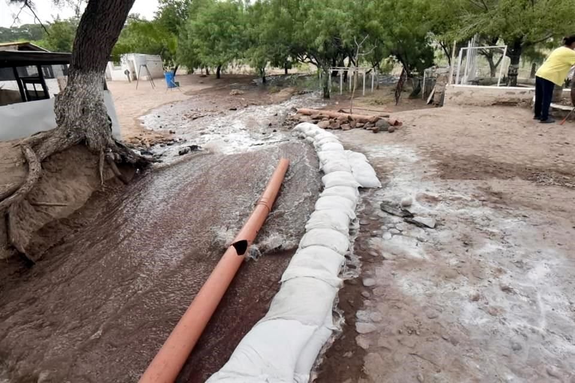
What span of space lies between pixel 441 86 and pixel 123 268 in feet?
36.5

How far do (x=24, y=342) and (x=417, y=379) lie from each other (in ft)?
9.35

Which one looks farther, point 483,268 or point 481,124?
point 481,124

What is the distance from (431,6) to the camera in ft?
35.3

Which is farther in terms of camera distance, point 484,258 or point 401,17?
point 401,17

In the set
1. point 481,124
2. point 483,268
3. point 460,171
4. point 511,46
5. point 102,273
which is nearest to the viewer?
point 483,268

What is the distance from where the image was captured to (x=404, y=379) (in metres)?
1.89

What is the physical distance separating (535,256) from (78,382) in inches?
139

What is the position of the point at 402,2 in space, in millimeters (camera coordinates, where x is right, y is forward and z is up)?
(3987, 11617, 6555)

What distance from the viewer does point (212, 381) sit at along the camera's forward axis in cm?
175

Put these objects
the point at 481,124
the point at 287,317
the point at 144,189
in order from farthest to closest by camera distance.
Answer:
the point at 481,124 > the point at 144,189 > the point at 287,317

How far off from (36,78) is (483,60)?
15.5 metres

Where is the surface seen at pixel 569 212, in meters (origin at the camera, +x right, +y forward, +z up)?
(2.78, 3.31, -0.20)

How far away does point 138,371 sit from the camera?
2.27m

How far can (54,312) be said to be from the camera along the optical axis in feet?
9.48

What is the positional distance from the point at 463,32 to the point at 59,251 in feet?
35.3

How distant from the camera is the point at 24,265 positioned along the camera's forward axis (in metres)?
3.57

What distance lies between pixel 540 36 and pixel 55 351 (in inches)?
463

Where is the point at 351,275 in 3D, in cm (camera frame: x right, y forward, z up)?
(53, 280, -70)

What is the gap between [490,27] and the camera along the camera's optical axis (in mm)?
8875

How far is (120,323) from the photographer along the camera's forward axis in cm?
270

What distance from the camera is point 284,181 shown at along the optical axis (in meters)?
5.25

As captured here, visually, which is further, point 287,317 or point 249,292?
point 249,292
